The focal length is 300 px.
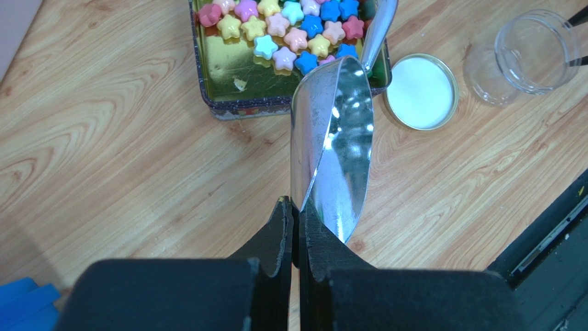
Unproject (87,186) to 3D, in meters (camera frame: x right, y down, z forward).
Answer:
(-0.196, 0.017, 0.275)

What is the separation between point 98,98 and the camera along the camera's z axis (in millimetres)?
282

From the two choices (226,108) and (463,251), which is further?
(463,251)

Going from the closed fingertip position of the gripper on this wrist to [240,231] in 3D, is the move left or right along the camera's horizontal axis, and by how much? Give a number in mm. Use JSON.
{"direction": "left", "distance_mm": 56}

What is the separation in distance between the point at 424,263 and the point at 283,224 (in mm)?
269

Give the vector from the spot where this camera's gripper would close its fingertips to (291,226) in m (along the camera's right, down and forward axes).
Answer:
(-0.002, 0.002, -0.044)

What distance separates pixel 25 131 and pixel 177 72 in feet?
0.477

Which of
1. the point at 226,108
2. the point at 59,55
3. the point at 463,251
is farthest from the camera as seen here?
the point at 463,251

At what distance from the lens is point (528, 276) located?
337 millimetres

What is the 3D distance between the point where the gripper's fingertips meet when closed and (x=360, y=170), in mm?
38

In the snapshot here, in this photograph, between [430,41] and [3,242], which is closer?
[3,242]

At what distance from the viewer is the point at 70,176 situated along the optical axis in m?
0.273

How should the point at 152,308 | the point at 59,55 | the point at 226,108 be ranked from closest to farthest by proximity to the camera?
the point at 152,308, the point at 226,108, the point at 59,55

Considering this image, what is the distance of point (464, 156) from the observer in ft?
1.106

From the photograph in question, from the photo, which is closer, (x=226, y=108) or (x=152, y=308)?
(x=152, y=308)

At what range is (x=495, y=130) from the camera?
346 mm

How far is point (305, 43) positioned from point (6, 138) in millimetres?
291

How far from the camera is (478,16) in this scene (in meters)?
0.354

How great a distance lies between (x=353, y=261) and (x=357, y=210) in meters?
0.078

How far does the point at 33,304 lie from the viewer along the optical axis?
0.241m

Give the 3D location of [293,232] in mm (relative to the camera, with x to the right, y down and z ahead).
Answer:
(-2, 22, 101)

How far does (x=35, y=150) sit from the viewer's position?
27.0 cm

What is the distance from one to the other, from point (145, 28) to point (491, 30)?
390mm

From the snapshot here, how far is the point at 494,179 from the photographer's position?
341mm

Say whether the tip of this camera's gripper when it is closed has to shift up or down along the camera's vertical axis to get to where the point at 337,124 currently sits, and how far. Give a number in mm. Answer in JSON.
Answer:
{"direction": "up", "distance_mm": 40}

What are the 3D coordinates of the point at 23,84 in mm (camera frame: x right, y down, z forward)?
(-253, -77, 273)

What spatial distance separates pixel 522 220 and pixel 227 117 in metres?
0.351
